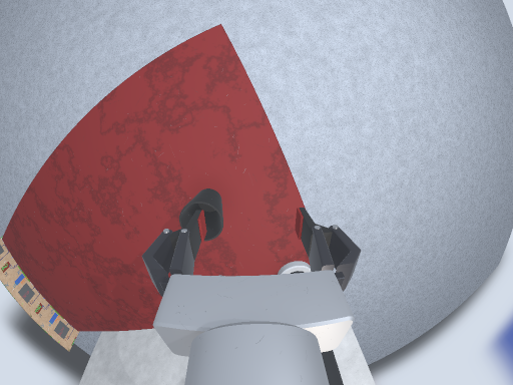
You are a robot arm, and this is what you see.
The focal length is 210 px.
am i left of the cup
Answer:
No.
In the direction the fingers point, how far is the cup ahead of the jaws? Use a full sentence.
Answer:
In the pointing direction, the distance still to close between the jaws and the cup is 20.5 cm.
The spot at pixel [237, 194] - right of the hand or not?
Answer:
No.
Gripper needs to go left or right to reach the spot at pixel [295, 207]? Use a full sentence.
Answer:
Horizontally, the spot at pixel [295, 207] is offset from the gripper to the right.
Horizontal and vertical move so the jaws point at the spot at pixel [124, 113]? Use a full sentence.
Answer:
Depth aside, aligning with the spot at pixel [124, 113] needs a move of 24.9 cm to the left and 11.4 cm up.
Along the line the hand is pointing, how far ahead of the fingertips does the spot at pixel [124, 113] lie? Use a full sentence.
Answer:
The spot at pixel [124, 113] lies ahead of the gripper tips, along the gripper axis, by 21.1 cm.
